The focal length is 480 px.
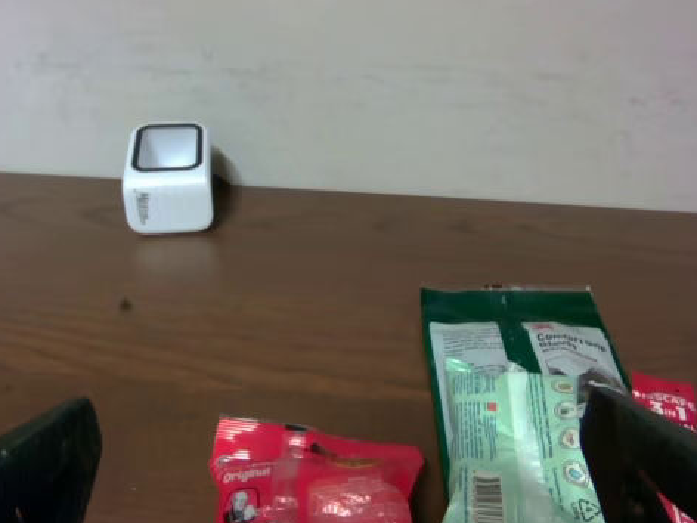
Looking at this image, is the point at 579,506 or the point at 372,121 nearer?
the point at 579,506

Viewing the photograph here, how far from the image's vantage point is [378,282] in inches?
17.56

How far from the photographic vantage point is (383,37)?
0.52m

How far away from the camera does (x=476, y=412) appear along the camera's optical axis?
0.28 m

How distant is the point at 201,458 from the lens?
278 mm

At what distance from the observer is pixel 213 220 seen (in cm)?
53.7

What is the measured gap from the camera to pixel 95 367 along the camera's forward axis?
0.34 metres

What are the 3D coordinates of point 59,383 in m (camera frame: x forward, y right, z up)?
(0.320, -0.198, -0.084)

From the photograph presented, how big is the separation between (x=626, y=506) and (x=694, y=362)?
35.9 cm

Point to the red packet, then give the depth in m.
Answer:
(315, 479), 0.226 m

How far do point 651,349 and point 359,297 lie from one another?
0.770ft

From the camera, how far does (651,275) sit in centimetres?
47.7

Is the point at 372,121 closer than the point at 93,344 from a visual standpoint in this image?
No

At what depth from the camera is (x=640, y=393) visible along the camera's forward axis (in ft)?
0.92

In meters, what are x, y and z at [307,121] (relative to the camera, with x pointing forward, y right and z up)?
(0.571, -0.049, 0.167)

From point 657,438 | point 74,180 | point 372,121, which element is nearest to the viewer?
point 657,438

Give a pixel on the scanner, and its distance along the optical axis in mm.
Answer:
(170,178), 471 mm

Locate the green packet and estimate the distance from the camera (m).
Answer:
(523, 396), 0.280 m

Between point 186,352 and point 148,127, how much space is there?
0.29 m
